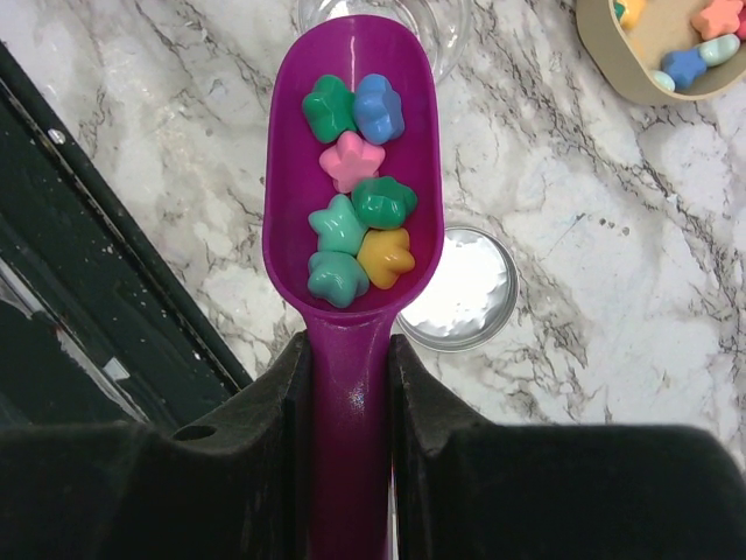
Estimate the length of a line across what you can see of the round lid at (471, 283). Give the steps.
Physical size ≈ 8.7 cm
Opposite edges: (435, 351), (495, 240)
Size in the image = √((495 - 435)² + (351 - 240)²) = 126 px
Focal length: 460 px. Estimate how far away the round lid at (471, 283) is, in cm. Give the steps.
Depth = focal length · physical size / size in the image = 460 · 8.7 / 126 = 31.8 cm
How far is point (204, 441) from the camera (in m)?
0.066
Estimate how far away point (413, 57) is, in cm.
16.2
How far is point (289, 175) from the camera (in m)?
0.161
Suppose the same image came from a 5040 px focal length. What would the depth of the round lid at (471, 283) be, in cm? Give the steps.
Depth = focal length · physical size / size in the image = 5040 · 8.7 / 126 = 348.0 cm
